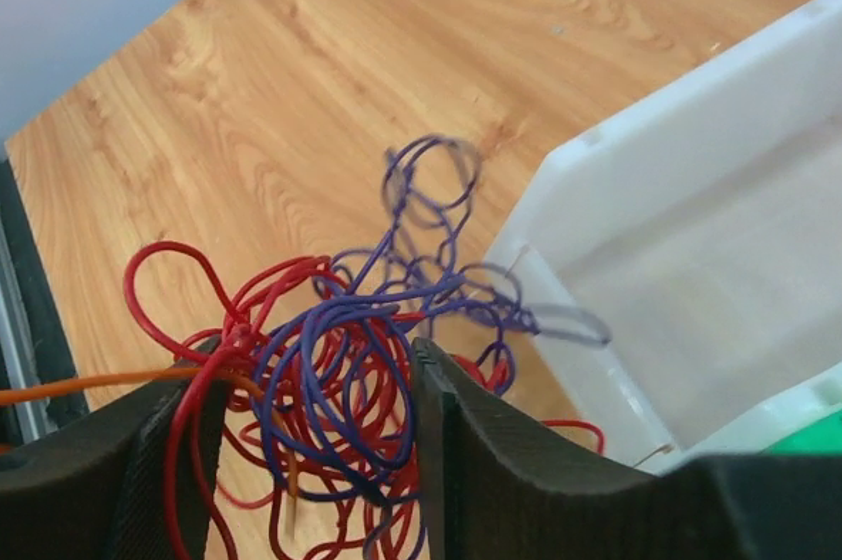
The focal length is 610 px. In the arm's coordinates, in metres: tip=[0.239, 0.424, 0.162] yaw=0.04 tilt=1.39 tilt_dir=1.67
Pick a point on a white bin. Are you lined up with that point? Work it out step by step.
White bin: at (734, 219)
Where the gripper would land if lowered straight down: (451, 473)
Gap right in the picture ≈ 0.138 m
Gap up in the picture ≈ 0.098 m
Picture right, in the arm's axes = (cos(yaw), sin(yaw)) = (cos(0.04), sin(0.04)) = (0.999, 0.040)
Picture up, in the arm's axes = (-sin(yaw), cos(yaw)) = (-0.040, 0.999)
Move = gap right * picture right + gap up * picture up = 0.138 * (0.999, 0.040) + 0.098 * (-0.040, 0.999) = (0.134, 0.103) m
Target = tip + move = (0.239, 0.424) + (0.134, 0.103) = (0.373, 0.527) m
Length of the move = sqrt(0.134^2 + 0.103^2) = 0.169 m
Lined up (within 0.02 m)? 0.169 >= 0.02, so no
